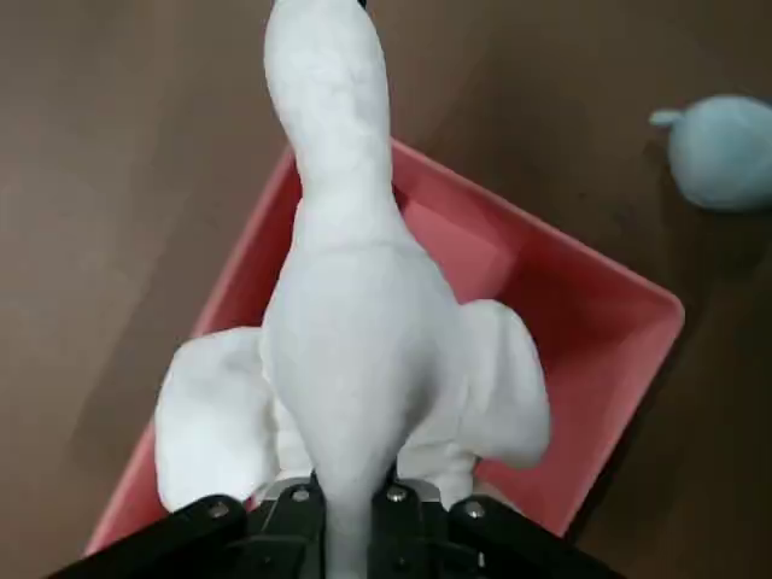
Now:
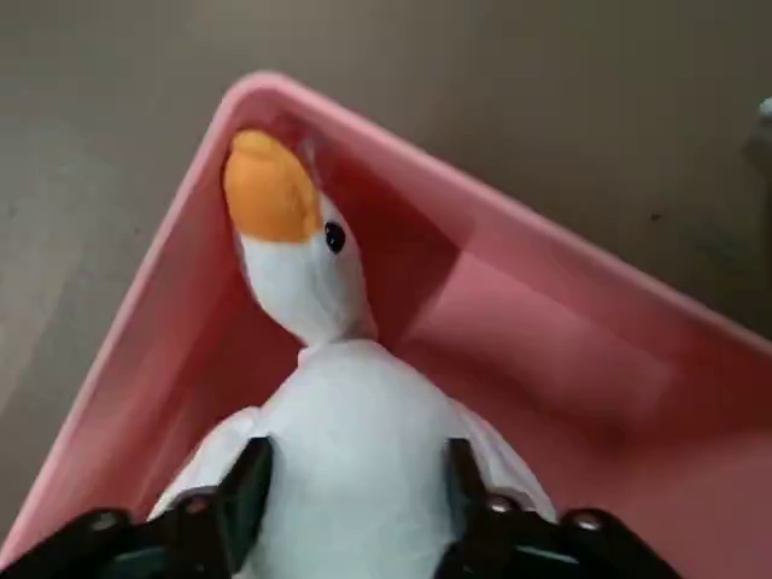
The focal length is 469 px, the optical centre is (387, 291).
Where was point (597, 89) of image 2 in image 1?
[542, 100]
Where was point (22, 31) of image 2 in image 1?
[136, 59]
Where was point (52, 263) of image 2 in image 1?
[154, 223]
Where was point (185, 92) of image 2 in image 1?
[248, 101]
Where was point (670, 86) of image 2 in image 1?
[594, 98]
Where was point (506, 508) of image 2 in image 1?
on the gripper
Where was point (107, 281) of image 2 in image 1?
[193, 236]
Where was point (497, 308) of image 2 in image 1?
[470, 256]
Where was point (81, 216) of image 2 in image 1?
[174, 189]
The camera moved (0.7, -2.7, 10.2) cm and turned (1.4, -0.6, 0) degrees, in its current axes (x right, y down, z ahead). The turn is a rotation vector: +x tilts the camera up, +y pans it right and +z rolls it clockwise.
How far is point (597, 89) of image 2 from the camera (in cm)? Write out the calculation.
In image 1: (542, 100)
Lens distortion: small
Corrected for the turn = (542, 100) rotated by (-1.4, 0.6, 0) degrees = (546, 113)
Shift in x = 546 - 597 = -51 px
Pixels from centre = 546 - 387 = 159 px
Depth = (focal length * move right - pixels from centre * move ahead) / shift = (469 * 0.7 - 159 * 10.2) / (-51) = (328.3 - 1621.8) / (-51) = -1293.5 / (-51) = 25.4 cm
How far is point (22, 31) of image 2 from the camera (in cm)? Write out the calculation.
In image 1: (136, 59)
Lens distortion: small
Corrected for the turn = (136, 59) rotated by (-1.4, 0.6, 0) degrees = (145, 74)
Shift in x = 145 - 22 = 123 px
Pixels from centre = 145 - 387 = -242 px
Depth = (focal length * move right - pixels from centre * move ahead) / shift = (469 * 0.7 - (-242) * 10.2) / 123 = (328.3 - (-2468.4)) / 123 = 2796.7 / 123 = 22.7 cm
